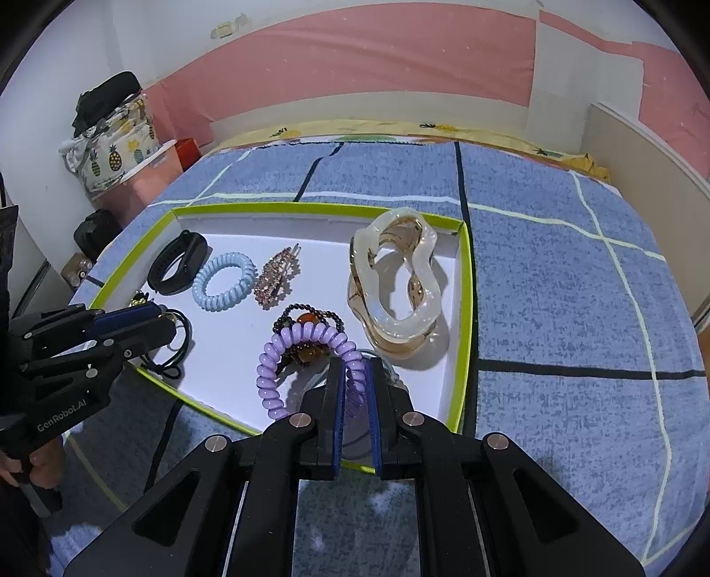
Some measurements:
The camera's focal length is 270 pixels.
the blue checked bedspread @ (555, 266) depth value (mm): 173
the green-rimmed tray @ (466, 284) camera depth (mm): 134
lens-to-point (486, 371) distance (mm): 133
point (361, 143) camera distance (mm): 332
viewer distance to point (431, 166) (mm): 262
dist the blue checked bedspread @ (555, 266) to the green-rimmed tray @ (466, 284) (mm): 111
